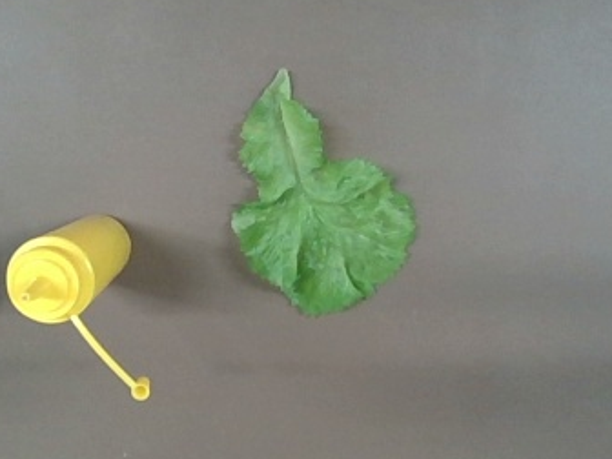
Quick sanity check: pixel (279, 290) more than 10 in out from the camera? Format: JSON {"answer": true}
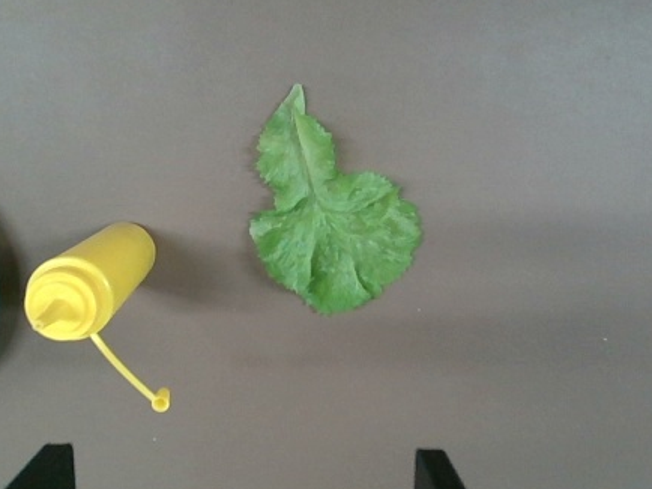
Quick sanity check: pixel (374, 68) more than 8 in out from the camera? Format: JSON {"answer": true}
